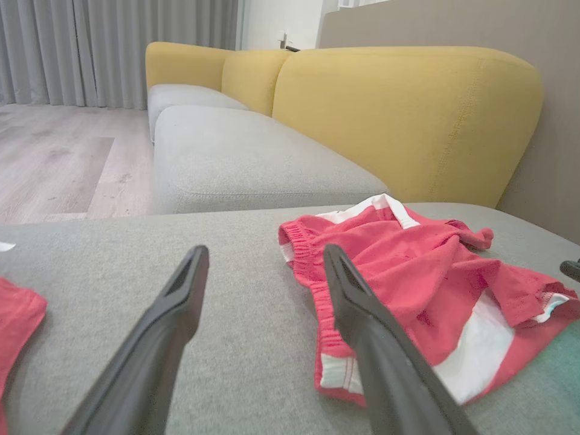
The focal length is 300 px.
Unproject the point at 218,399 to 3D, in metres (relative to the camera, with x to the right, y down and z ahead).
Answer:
(-0.042, 0.109, 0.167)

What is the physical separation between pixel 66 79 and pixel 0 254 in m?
3.427

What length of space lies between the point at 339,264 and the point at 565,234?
3.130 ft

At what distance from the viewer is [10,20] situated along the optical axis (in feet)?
7.741

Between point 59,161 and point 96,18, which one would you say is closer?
point 59,161

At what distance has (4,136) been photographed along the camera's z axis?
5.569 feet

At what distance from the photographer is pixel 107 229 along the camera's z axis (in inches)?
12.59

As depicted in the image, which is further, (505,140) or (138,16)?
(138,16)

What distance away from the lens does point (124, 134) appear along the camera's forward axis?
2.098 meters

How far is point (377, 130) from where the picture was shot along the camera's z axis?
0.905 meters

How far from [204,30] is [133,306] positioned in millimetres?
3576

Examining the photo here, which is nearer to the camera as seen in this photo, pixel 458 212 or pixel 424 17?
pixel 458 212

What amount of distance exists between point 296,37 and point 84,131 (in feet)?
5.351

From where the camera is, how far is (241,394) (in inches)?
6.77

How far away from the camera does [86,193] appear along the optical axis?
3.882 ft

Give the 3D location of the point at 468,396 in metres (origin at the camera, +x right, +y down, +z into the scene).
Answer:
(0.118, 0.119, 0.195)

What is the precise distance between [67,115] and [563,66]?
310.8 cm

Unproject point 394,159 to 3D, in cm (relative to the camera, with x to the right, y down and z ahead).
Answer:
(28.4, -15.9, 84.5)

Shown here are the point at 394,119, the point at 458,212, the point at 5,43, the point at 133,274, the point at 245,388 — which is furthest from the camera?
the point at 5,43

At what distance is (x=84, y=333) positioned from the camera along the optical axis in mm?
187

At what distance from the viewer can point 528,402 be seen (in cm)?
20.9

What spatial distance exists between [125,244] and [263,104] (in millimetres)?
1535

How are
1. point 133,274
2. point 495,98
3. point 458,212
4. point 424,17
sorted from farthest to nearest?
point 424,17 → point 495,98 → point 458,212 → point 133,274
